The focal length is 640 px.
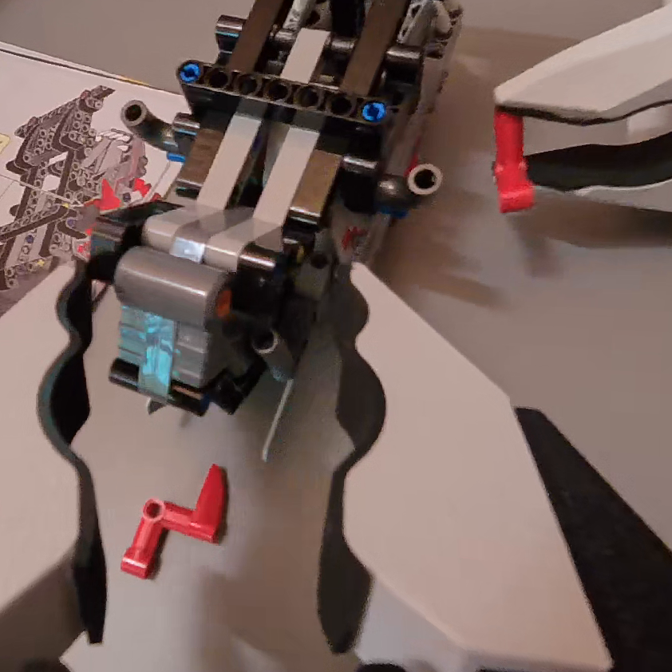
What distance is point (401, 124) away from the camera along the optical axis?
18.3 centimetres

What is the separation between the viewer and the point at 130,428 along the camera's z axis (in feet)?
0.676

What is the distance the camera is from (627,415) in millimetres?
208

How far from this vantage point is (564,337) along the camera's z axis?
218 millimetres

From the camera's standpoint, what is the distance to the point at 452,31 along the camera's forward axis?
0.215 metres

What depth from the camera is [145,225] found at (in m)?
0.138

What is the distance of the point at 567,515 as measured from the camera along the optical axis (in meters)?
0.084

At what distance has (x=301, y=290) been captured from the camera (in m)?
0.163
